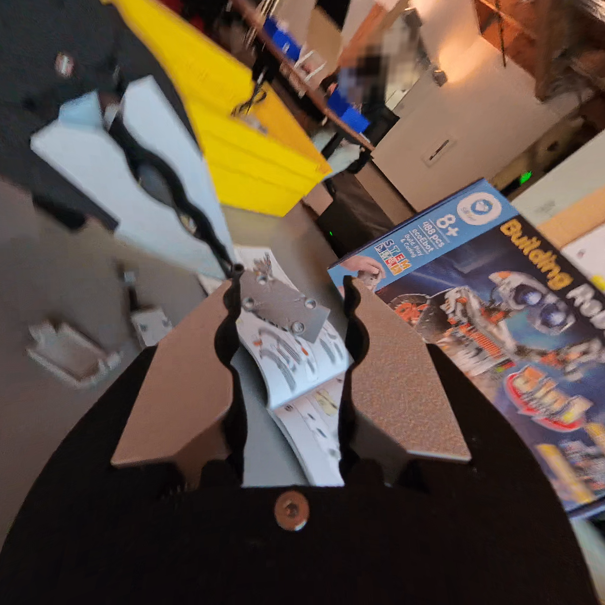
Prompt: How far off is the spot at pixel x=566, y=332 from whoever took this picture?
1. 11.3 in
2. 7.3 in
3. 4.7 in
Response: 1

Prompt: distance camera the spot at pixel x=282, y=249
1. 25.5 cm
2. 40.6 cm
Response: 2

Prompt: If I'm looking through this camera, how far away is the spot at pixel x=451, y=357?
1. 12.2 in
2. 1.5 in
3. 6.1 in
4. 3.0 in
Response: 1

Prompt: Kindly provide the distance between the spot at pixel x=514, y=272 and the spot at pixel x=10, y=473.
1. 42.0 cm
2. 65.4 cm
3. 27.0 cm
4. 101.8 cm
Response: 1

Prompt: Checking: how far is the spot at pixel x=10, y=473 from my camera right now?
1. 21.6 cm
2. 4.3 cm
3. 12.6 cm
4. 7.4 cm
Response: 3

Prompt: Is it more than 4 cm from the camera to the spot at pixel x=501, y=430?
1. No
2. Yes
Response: 2

